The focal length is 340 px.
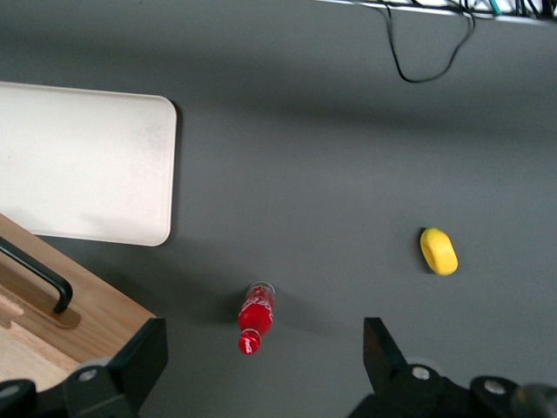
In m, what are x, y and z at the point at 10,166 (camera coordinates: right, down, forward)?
(-0.503, -0.079, 0.614)

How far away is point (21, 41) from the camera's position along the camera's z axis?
23.15 inches

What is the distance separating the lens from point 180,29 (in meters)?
0.581

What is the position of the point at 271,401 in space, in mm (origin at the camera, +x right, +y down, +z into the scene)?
(-21, 379, 655)

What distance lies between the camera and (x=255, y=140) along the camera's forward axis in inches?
23.61

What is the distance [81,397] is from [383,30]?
2.125ft

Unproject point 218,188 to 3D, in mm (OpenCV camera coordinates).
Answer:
(-117, -38, 611)

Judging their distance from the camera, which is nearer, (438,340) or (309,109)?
(309,109)

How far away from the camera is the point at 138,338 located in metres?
0.119

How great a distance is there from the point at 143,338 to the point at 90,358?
0.922 feet

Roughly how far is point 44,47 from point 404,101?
2.109 ft

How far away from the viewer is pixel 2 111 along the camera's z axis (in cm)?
60.2

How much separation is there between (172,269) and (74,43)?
440 millimetres

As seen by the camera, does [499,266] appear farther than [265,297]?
Yes

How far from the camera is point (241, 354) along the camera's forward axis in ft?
2.117

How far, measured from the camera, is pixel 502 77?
58.0 centimetres

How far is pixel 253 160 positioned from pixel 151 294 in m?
0.320

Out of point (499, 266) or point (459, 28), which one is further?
point (499, 266)

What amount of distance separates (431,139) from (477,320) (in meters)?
0.352

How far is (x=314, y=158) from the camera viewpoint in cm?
60.1

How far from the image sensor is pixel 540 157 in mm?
594
